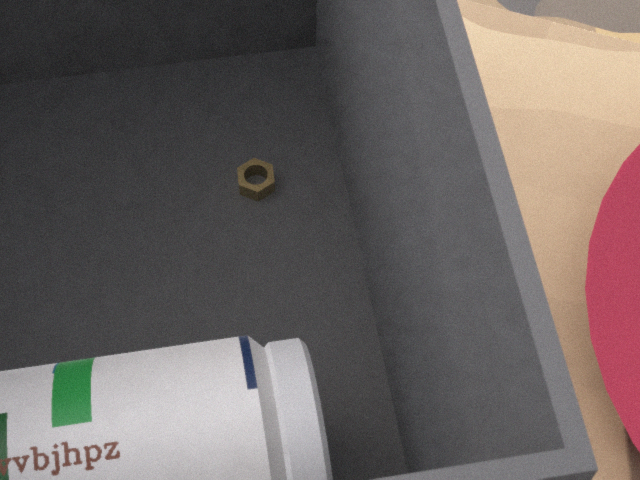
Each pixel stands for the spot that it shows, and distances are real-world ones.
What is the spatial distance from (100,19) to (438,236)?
0.830 feet

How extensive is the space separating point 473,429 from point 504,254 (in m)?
0.078

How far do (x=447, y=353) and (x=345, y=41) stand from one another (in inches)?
6.60

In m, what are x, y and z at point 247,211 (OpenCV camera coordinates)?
(-0.033, -0.013, 0.518)

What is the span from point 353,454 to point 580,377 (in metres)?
0.102

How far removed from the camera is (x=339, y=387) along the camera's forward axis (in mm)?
476

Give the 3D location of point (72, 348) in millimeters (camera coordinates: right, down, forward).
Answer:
(-103, 45, 482)

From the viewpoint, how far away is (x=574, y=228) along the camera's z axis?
1.705ft

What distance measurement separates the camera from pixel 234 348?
1.306 feet

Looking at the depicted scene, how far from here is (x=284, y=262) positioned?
1.656 ft

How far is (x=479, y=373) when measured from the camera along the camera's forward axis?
1.001 feet

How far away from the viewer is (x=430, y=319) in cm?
36.4

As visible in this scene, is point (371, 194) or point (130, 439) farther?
point (371, 194)

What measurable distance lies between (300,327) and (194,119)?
0.119 meters

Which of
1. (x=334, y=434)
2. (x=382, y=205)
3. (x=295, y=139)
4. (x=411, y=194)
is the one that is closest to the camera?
(x=411, y=194)

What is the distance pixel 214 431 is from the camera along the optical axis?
37.1 cm

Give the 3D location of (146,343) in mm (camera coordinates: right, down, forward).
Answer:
(-73, 43, 484)

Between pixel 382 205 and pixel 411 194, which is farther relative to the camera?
pixel 382 205

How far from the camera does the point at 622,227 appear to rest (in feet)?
1.633

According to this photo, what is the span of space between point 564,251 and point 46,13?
0.833 ft

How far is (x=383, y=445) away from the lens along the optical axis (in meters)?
0.463

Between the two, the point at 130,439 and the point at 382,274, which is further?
the point at 382,274

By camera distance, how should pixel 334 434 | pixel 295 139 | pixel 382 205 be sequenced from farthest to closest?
pixel 295 139 → pixel 334 434 → pixel 382 205
